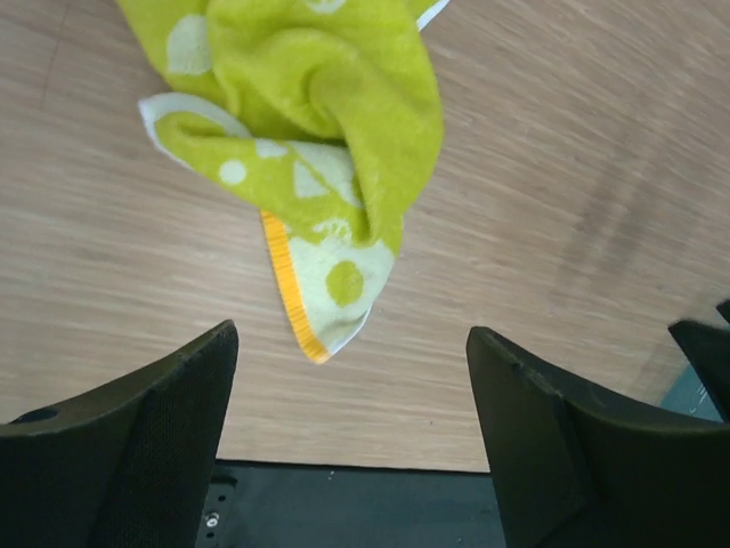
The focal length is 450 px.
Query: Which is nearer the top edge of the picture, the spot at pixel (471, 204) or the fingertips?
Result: the spot at pixel (471, 204)
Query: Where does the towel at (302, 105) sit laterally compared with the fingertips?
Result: left 3.3 cm
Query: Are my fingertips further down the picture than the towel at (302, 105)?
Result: yes
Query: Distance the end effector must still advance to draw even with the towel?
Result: 16.8 cm
